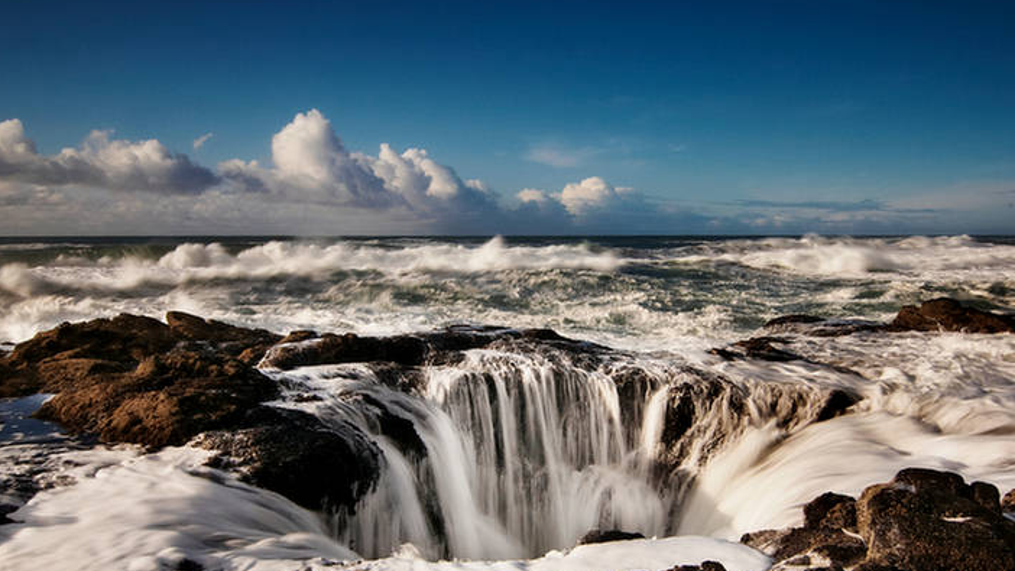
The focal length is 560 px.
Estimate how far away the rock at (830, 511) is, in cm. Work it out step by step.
Edge pixels: (802, 510), (856, 510)
Physical span ≈ 38.3 cm
Span in the image = 856 − 802 = 54 px
Depth = focal length × physical span / span in the image = 560 × 38.3 / 54 = 397.2 cm
